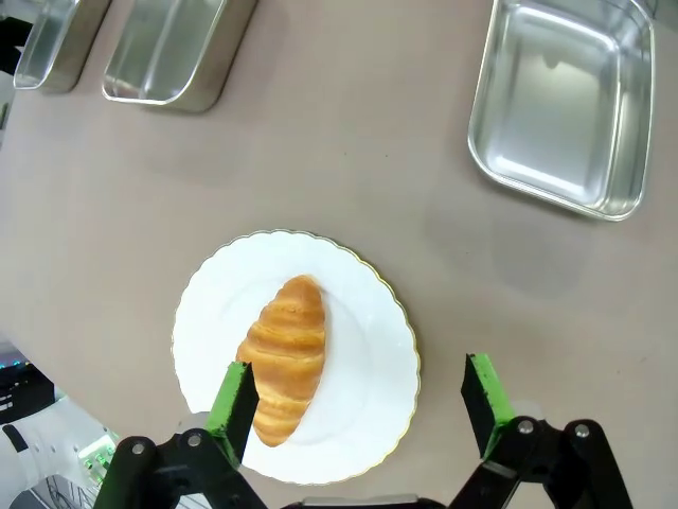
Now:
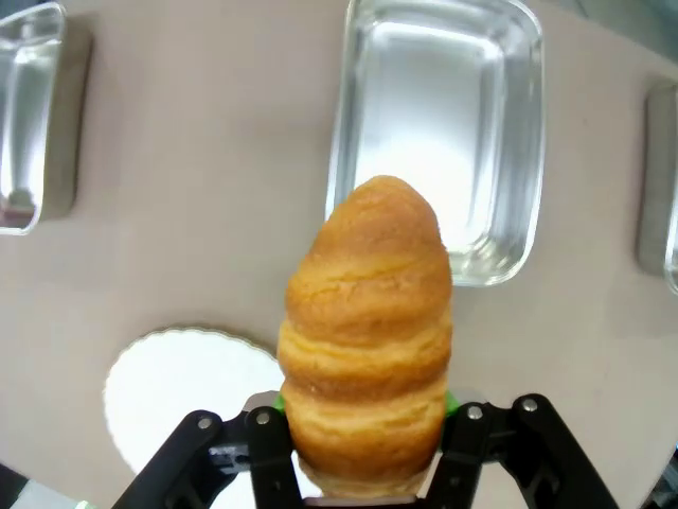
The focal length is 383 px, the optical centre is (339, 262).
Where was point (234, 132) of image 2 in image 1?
[386, 66]
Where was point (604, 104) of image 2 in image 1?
out of view
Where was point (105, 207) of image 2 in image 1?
[246, 111]
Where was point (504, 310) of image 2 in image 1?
[609, 280]
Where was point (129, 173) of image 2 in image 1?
[279, 86]
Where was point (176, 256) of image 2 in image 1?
[305, 163]
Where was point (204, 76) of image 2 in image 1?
[367, 20]
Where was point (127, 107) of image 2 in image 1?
[290, 34]
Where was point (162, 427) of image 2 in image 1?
[230, 340]
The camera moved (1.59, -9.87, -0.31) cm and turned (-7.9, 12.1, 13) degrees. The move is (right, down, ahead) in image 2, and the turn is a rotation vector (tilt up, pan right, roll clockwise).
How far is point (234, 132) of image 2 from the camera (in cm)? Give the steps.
Match in image 1: (386, 66)
Lens distortion: too large to triangulate
Depth ≈ 25.6 cm
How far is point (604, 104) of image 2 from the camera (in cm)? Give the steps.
Match in image 1: out of view, so can't triangulate
Depth ≈ 24.3 cm
